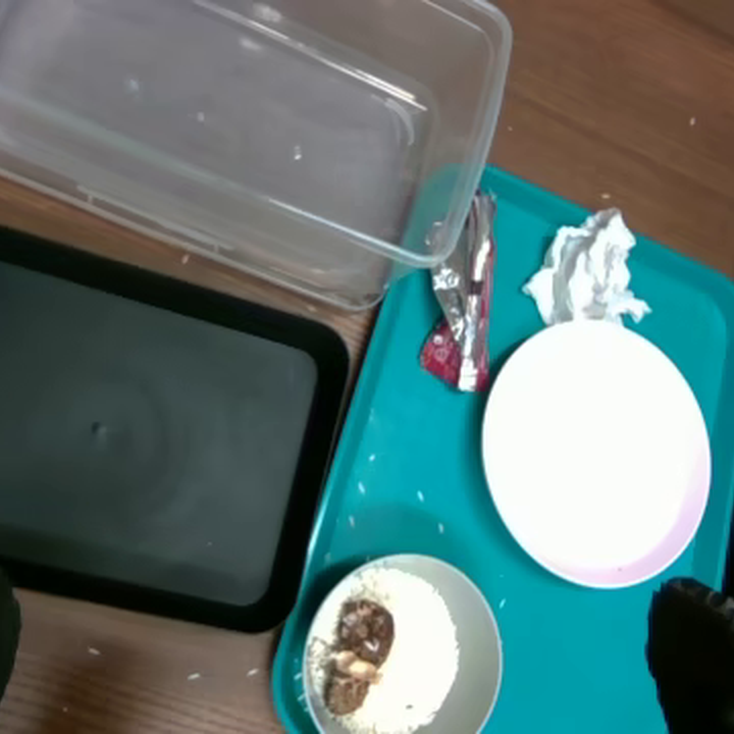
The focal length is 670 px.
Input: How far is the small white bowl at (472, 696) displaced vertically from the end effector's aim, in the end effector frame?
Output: The small white bowl at (472, 696) is 10.9 inches down.
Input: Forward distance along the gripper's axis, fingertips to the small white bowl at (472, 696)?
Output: Still 7.8 inches.
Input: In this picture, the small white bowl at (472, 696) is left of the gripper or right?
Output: Right.
